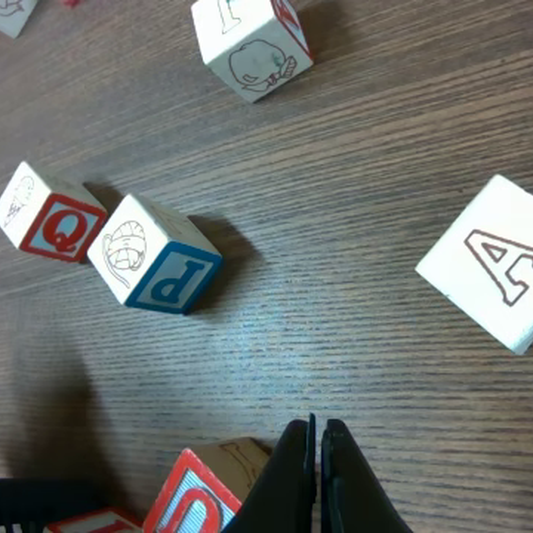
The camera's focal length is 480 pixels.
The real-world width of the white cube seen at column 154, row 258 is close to 0.042 m.
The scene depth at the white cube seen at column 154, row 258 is 0.159 m.
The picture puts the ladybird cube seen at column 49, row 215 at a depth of 0.200 m.
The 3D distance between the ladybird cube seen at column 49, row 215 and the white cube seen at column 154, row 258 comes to 0.073 m.
